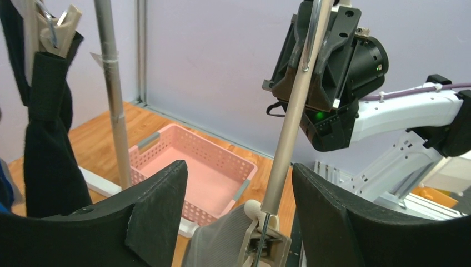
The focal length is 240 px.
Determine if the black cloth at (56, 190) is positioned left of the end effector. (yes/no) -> yes
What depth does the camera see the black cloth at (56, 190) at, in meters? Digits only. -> 0.174
